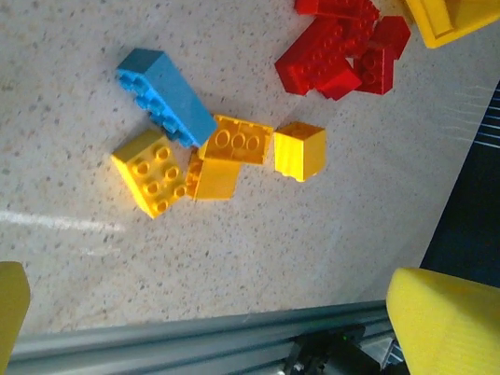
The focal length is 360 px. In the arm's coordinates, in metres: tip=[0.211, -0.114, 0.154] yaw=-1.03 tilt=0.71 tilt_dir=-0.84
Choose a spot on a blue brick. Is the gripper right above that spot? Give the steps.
Blue brick: pixel (166, 95)
Spot straight below the gripper: (38, 144)
Error right in the picture ≈ 0.063 m
Error up in the picture ≈ 0.024 m
Picture right, in the arm's axes = (cos(yaw), sin(yaw)) = (cos(-1.03), sin(-1.03)) = (0.515, -0.857)
Picture up, in the arm's axes = (-sin(yaw), cos(yaw)) = (0.857, 0.515)
Move = error right × picture right + error up × picture up = 0.063 × (0.515, -0.857) + 0.024 × (0.857, 0.515) = (0.053, -0.042) m
Target = tip + move = (0.211, -0.114) + (0.053, -0.042) = (0.264, -0.156) m
Length of the move = √(0.053² + (-0.042)²) = 0.068 m
Lined up (within 0.02 m)? 0.068 ≥ 0.02, so no
